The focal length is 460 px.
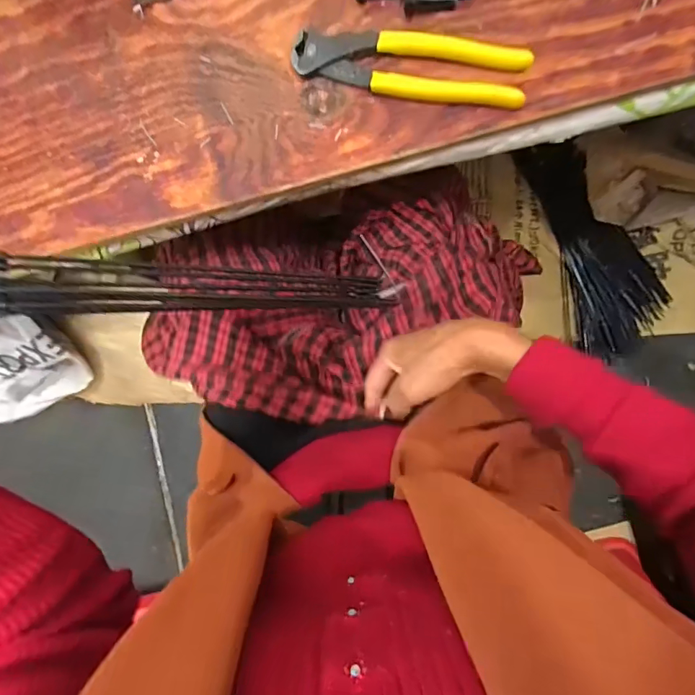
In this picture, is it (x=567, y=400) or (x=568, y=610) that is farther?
(x=567, y=400)

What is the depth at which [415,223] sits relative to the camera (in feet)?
1.70

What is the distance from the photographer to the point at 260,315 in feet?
1.61

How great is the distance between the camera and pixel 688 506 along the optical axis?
11.01 inches

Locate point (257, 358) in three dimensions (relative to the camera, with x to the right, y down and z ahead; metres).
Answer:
(-0.096, 0.012, 0.487)

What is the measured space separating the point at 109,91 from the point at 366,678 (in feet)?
1.42

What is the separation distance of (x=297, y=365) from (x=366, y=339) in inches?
3.13

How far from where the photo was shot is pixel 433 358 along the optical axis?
1.196ft

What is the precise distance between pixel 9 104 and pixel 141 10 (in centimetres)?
13.7

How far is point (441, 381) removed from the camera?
0.37m

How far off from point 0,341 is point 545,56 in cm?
81.2

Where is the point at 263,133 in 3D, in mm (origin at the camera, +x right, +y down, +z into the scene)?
(-64, -163, 350)

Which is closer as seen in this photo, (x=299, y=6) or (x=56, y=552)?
(x=56, y=552)

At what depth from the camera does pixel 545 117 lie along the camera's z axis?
0.33 m

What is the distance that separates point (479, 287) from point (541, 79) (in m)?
0.21

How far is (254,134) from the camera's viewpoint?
0.35m

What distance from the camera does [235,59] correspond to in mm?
351

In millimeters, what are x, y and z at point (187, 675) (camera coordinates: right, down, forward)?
(-55, 112, 157)

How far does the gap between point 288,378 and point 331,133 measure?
232mm

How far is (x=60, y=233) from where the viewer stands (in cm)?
38.1

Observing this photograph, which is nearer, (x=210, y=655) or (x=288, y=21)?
(x=210, y=655)

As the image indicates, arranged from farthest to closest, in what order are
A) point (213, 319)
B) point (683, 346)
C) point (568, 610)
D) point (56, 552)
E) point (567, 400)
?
point (683, 346) → point (213, 319) → point (567, 400) → point (56, 552) → point (568, 610)

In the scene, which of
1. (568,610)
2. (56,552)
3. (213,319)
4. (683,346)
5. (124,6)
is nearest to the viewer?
(568,610)
